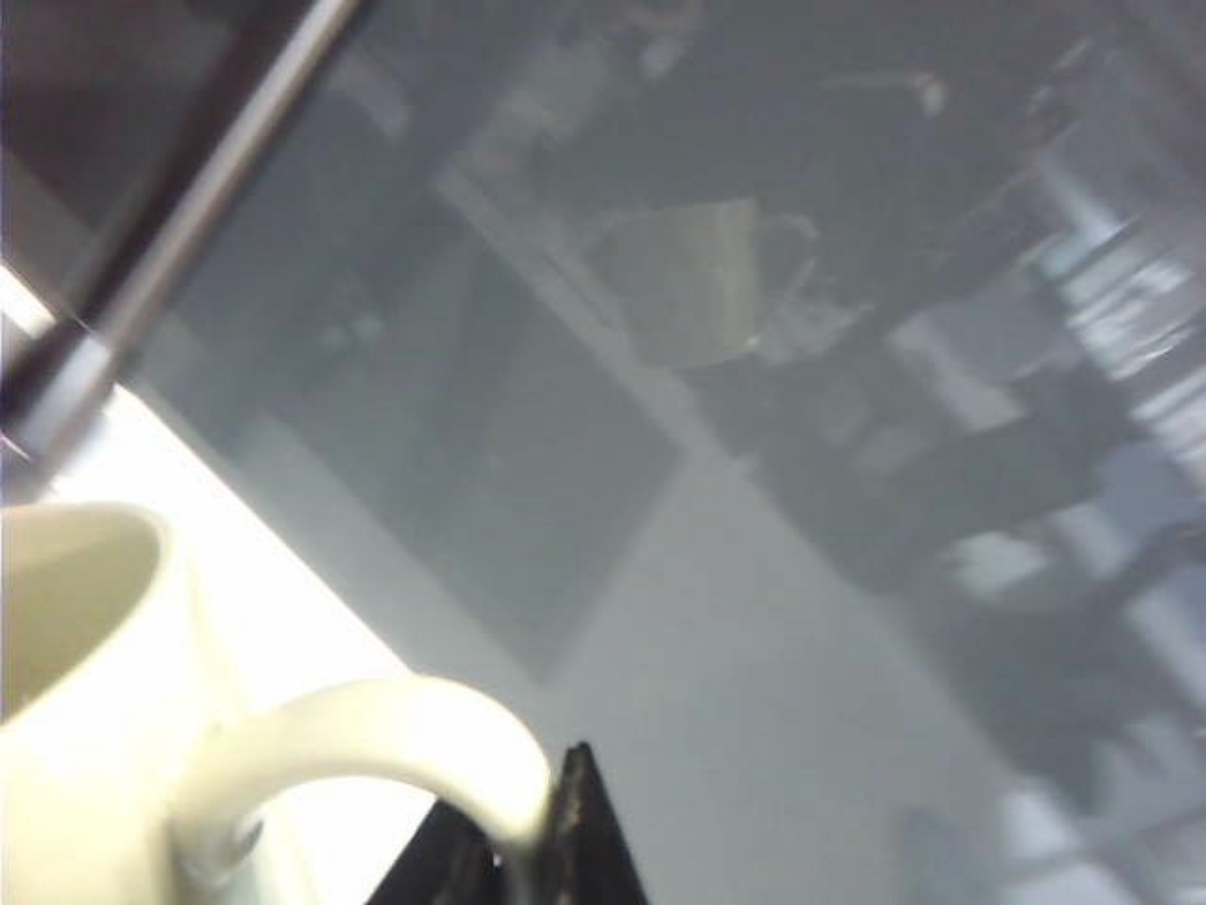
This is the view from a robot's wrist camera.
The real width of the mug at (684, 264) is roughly 2.6 inches.
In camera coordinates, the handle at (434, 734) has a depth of 3.4 inches.
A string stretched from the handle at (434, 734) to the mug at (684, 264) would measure 9.1 inches.
